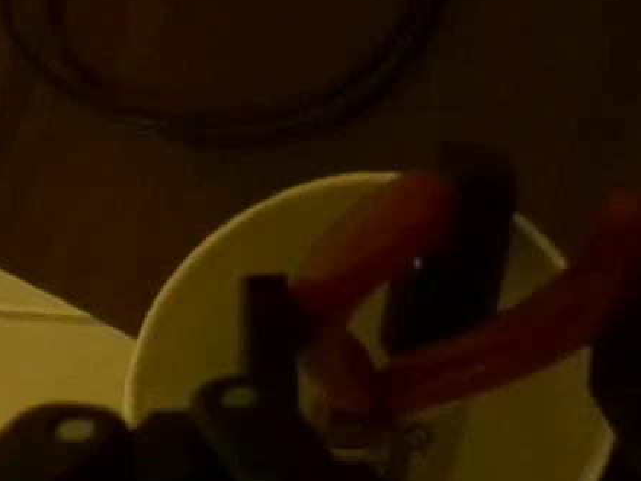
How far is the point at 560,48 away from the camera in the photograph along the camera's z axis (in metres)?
0.30

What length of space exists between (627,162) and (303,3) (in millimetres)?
115

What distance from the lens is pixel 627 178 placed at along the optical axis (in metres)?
0.29

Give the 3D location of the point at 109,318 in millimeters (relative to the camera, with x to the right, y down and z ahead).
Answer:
(-71, 26, 358)

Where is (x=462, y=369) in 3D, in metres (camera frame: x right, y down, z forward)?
(0.021, 0.019, 0.158)

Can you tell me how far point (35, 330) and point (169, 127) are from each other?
224 mm

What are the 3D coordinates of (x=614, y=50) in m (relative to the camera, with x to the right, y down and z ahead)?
(0.081, -0.053, 0.298)

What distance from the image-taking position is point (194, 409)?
123 mm

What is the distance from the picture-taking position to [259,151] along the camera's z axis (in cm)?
34.2

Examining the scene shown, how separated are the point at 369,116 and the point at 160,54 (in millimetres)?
84

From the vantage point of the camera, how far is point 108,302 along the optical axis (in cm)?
35.9

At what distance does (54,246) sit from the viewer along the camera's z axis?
371mm

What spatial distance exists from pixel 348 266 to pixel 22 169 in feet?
0.83

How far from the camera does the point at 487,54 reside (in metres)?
0.31

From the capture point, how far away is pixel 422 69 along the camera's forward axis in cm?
32.2

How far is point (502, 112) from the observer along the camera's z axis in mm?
310
